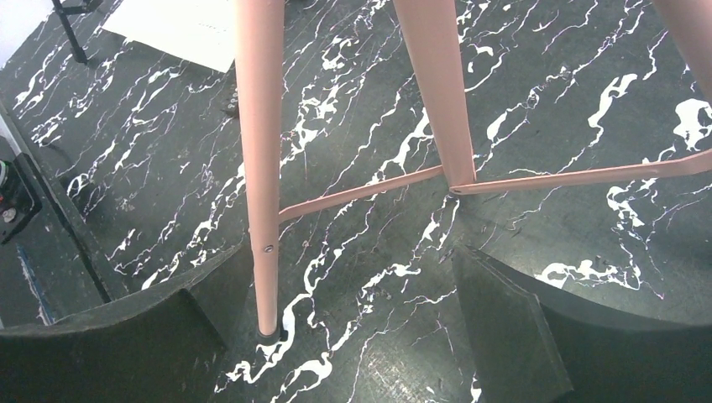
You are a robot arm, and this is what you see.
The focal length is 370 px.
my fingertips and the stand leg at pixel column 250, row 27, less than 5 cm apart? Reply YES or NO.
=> NO
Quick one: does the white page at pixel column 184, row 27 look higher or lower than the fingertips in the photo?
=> higher
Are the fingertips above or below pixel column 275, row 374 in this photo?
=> above
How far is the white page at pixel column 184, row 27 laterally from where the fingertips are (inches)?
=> left by 7.8 in
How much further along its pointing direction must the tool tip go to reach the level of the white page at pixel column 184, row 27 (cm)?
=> about 36.0 cm
